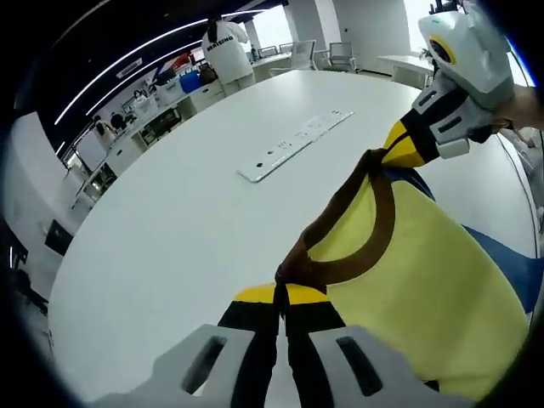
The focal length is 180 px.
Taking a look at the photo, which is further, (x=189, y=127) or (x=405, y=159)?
(x=189, y=127)

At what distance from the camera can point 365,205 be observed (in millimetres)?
178

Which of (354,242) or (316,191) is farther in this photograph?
(316,191)

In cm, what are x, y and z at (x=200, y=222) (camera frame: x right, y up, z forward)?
(-11.6, -2.2, 23.8)

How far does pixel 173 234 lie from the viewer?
0.236m

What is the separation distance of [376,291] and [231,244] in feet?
0.539

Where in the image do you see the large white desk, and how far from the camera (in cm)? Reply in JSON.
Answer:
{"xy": [187, 221], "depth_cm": 24.6}

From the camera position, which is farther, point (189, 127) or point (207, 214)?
point (189, 127)

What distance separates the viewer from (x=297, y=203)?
22.1 cm

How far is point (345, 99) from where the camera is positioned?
41.0 centimetres

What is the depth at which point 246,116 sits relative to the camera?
1.475ft

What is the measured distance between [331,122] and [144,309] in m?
0.463

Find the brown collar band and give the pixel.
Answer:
[383, 223]

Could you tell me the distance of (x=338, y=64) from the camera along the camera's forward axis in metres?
2.396

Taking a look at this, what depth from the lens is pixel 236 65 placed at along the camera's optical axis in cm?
135.3

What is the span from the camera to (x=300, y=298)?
0.290 feet

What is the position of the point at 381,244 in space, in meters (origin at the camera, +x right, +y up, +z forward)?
(0.097, -0.037, 0.152)

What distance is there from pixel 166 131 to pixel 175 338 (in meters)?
2.885

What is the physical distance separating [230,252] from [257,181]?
0.373 ft
